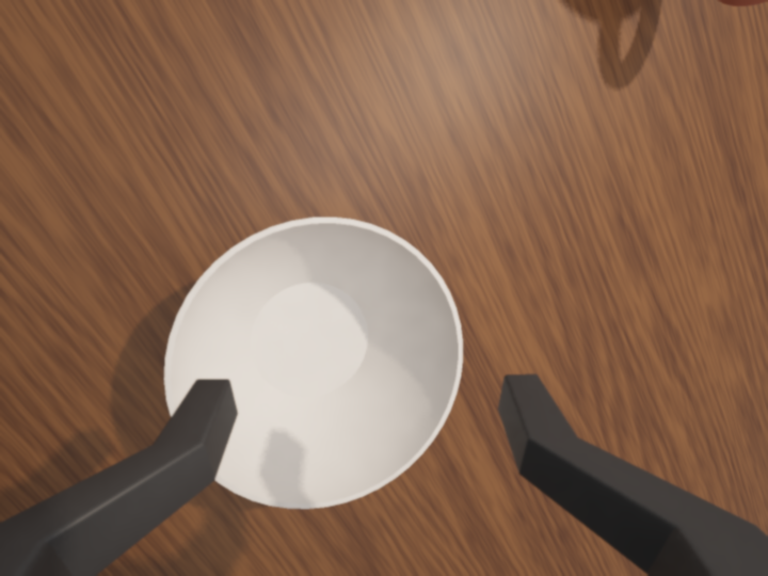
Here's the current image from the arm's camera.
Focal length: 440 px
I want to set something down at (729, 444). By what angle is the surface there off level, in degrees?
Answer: 0°
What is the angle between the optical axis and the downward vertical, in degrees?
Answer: 20°
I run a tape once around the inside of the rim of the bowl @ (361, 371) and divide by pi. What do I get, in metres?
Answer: 0.085 meters
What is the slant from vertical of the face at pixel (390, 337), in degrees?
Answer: 40°
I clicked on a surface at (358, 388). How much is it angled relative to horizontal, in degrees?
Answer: 48°
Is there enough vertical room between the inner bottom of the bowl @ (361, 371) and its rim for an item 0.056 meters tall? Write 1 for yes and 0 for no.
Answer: 0
